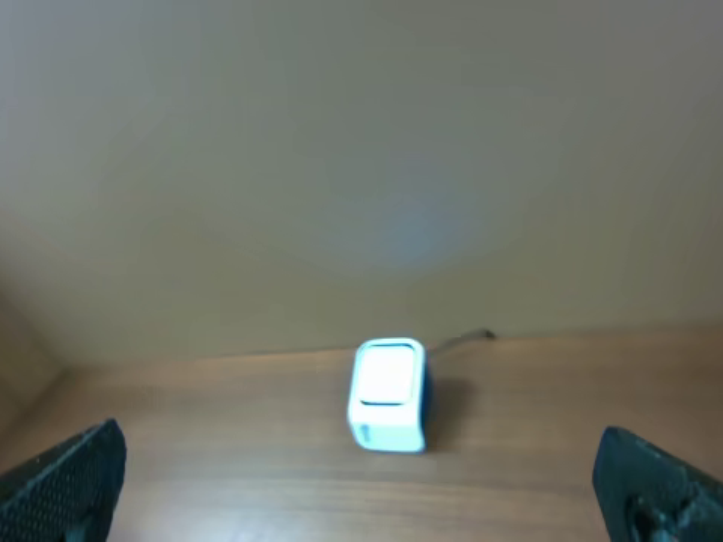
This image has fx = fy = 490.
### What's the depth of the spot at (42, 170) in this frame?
about 721 millimeters

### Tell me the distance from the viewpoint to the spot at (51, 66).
about 607 millimeters

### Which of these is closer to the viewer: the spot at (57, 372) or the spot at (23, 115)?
the spot at (23, 115)

